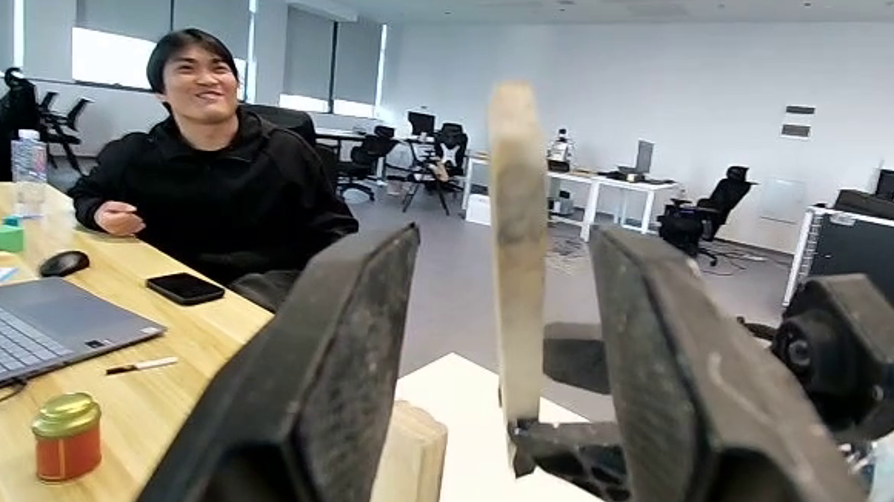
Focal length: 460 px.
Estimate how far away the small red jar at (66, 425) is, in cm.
42.2
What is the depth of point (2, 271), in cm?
83.1
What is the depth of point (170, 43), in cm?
103.6
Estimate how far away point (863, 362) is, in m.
0.172
